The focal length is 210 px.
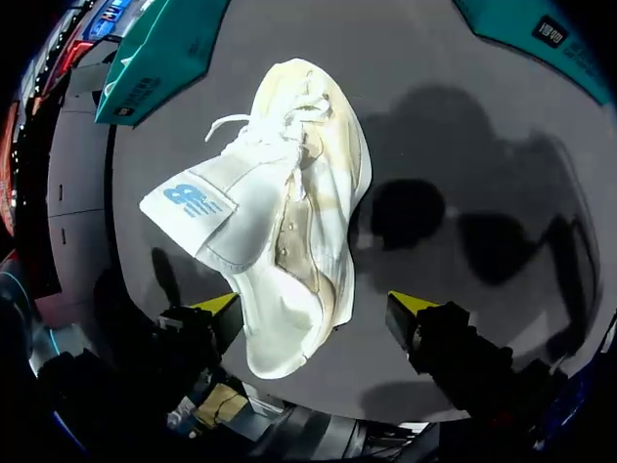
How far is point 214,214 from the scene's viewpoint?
83mm

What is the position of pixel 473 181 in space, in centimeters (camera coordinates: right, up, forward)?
(16.0, 4.7, 15.0)

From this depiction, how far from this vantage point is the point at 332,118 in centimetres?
14.0

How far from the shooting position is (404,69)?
0.151 meters

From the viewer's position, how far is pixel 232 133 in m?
0.244

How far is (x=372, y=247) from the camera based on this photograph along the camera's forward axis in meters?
0.203

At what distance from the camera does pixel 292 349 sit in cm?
14.5

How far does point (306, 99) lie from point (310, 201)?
77mm

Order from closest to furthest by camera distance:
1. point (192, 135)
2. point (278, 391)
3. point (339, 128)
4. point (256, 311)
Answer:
point (339, 128) < point (256, 311) < point (192, 135) < point (278, 391)

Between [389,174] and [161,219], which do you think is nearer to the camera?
[161,219]

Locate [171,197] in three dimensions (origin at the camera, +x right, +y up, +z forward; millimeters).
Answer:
(-60, 14, 75)

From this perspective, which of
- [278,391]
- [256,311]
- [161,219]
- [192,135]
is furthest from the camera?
[278,391]

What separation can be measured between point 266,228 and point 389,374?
268 mm

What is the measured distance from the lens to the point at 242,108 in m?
0.231

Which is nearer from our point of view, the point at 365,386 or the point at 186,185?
the point at 186,185

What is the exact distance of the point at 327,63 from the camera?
180 millimetres

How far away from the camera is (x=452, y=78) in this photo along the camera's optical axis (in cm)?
13.2

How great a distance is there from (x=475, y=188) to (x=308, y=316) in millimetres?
193

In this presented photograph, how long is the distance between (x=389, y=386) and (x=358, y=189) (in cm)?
28.1

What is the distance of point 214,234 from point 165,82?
384 millimetres

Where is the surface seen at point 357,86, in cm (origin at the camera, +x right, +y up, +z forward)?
(5.1, 15.2, 17.5)

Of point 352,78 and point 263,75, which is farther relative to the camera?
point 263,75

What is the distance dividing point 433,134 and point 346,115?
9.1 centimetres
